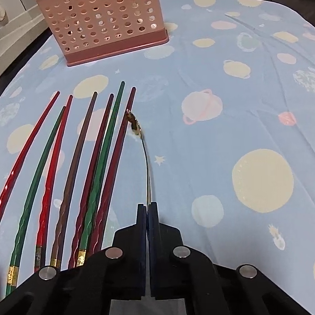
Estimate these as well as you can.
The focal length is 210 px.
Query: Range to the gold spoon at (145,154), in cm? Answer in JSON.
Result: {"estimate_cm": 18.5}
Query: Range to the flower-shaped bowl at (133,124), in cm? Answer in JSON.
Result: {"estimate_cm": 20.5}
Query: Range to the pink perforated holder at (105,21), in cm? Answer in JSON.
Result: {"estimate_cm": 26.6}
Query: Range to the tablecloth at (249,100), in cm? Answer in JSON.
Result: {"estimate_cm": 19.8}
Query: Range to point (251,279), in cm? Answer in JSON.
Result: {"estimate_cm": 6.2}
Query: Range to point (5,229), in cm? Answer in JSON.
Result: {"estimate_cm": 16.7}
